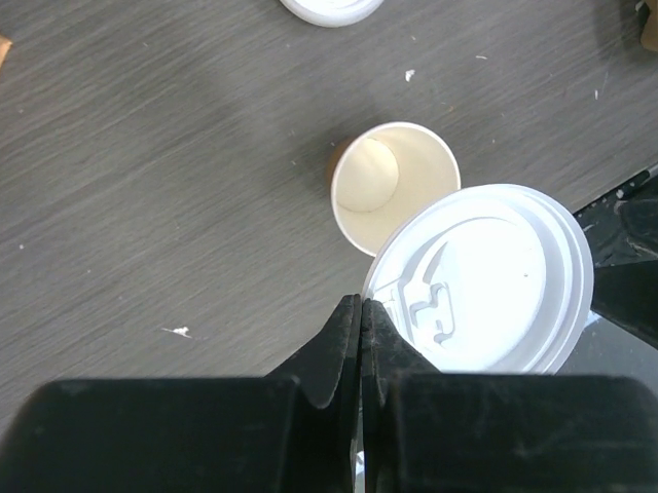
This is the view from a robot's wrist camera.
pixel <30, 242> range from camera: 0.336 m
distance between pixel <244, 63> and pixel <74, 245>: 0.184 m
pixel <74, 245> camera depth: 0.343 m
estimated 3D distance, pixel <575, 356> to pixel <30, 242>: 0.522 m
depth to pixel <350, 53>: 0.340 m
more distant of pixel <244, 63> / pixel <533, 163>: pixel <533, 163>
